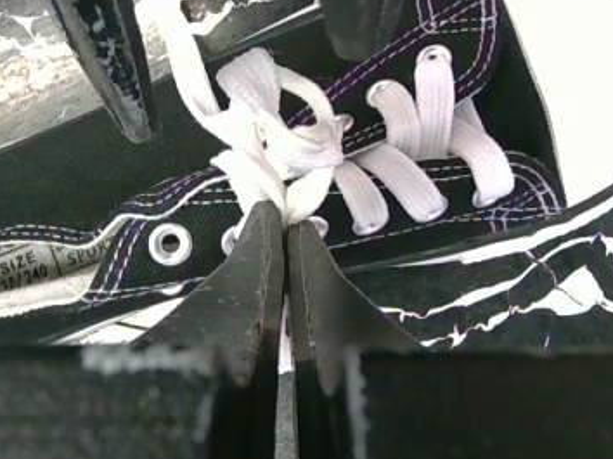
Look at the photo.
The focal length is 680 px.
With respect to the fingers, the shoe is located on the right.
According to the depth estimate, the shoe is 18.2 cm from the camera.
